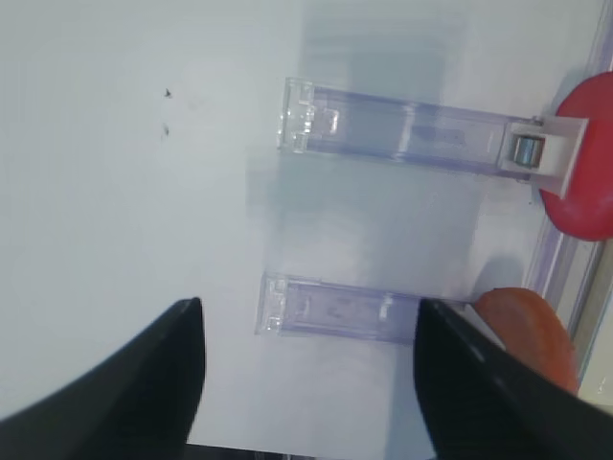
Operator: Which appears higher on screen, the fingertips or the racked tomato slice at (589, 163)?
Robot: the racked tomato slice at (589, 163)
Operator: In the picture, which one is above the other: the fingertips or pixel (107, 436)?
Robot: the fingertips
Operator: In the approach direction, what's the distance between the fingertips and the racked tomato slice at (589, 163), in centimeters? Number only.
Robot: 10.7
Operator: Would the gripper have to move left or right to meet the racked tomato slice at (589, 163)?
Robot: right
